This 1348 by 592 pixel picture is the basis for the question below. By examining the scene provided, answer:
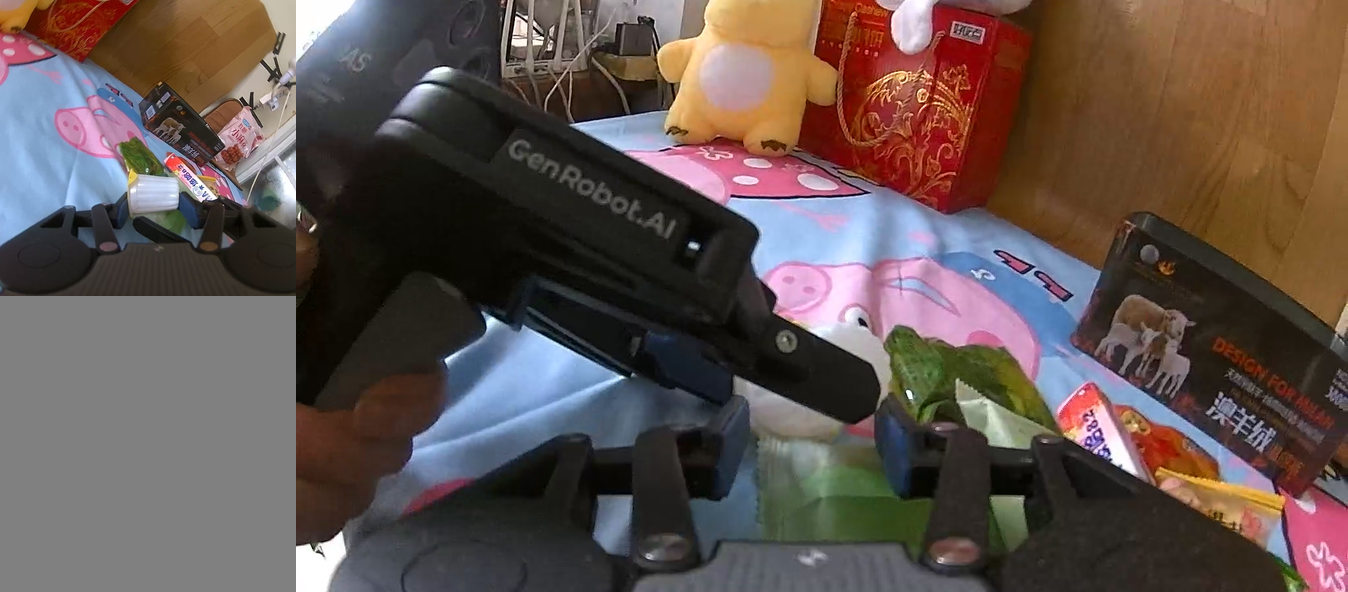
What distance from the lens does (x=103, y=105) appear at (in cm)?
26.1

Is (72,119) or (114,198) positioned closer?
(114,198)

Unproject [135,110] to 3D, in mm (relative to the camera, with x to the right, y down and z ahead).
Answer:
(-27, -76, 344)

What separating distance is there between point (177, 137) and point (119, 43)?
303 millimetres

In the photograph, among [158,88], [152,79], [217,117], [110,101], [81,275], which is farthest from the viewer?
[217,117]

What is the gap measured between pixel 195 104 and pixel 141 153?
402 mm

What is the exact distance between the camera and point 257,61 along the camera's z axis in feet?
1.440

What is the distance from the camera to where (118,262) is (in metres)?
0.049

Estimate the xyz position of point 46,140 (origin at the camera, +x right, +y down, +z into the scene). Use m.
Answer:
(-0.093, -0.008, 0.137)

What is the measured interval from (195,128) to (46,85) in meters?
0.280

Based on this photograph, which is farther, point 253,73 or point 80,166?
point 253,73

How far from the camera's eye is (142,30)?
1.239 feet

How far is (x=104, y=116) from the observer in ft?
0.782

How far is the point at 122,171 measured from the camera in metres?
0.180

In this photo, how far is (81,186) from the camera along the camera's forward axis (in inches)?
5.30

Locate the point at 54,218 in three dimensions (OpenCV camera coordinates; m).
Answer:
(-0.053, 0.039, 0.079)

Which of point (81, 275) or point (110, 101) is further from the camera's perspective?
point (110, 101)

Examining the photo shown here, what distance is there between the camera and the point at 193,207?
11.5cm

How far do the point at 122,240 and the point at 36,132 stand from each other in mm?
123

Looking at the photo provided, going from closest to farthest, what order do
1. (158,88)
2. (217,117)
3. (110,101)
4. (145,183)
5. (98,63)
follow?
(145,183)
(110,101)
(158,88)
(98,63)
(217,117)

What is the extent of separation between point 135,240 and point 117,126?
0.162 m

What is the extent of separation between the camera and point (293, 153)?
598mm

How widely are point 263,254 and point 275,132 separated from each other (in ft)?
2.851
